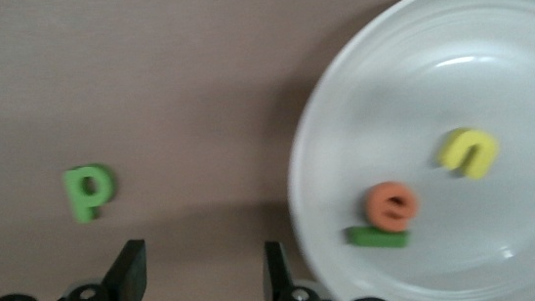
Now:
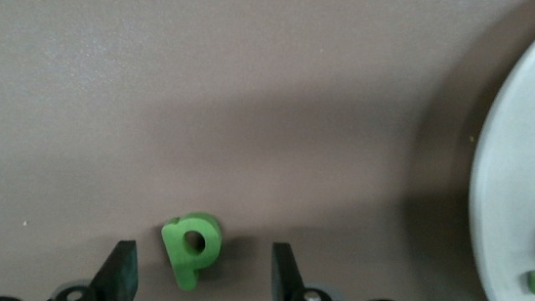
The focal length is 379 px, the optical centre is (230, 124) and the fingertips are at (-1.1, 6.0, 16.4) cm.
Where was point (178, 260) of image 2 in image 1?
[75, 199]
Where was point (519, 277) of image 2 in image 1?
[342, 232]
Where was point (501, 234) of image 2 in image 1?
[325, 201]
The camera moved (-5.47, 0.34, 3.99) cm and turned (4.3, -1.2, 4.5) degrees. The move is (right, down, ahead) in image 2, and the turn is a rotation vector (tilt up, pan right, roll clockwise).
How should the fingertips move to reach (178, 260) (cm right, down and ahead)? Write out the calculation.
In image 1: (75, 199)
Lens distortion: small
With the camera's turn undone = (75, 199) rotated by (-4.3, 1.2, -4.5) degrees = (89, 240)
Shift in x = 89 - 178 = -89 px
Pixels from centre = 89 - 230 = -141 px
Depth = (focal length × move right - pixels from centre × move ahead) / shift = (379 × (-5.47) - (-141) × 3.99) / (-89) = (-2073.13 - (-562.59)) / (-89) = -1510.54 / (-89) = 17.0 cm
Right of the camera = (x - centre x) × depth / focal length = (178 - 230) × 17.0 / 379 = -2.3 cm
Down from the camera = (y - centre y) × depth / focal length = (260 - 124) × 17.0 / 379 = 6.1 cm
From the fingertips = (right, down, depth) - fingertips = (-2.3, 6.1, 17.0) - (-1.1, 6.0, 16.4) = (-1.2, 0.1, 0.6) cm
Would closing now pinch that exact spot? maybe
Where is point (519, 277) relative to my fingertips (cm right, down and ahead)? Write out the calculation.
In image 1: (342, 232)
Lens distortion: small
With the camera's turn undone = (342, 232) rotated by (-4.3, 1.2, -4.5) degrees = (363, 254)
Shift in x = 363 - 519 = -156 px
Pixels from centre = 363 - 230 = 133 px
Depth = (focal length × move right - pixels from centre × move ahead) / shift = (379 × (-5.47) - 133 × 3.99) / (-156) = (-2073.13 - 530.67) / (-156) = -2603.8 / (-156) = 16.7 cm
Right of the camera ≈ 12.9 cm
Down from the camera ≈ 6.8 cm
From the fingertips = (right, down, depth) - fingertips = (12.9, 6.8, 16.7) - (-1.1, 6.0, 16.4) = (14.0, 0.8, 0.3) cm
Would closing now pinch that exact spot? no
